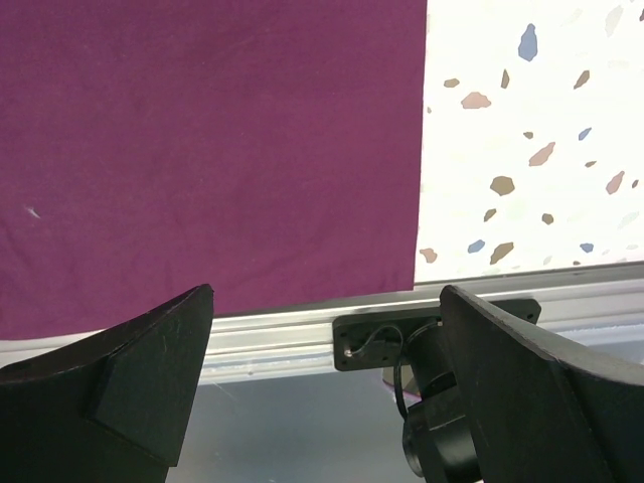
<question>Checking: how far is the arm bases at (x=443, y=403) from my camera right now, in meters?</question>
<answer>around 0.289 m</answer>
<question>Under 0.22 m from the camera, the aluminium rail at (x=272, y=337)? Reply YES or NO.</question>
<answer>NO</answer>
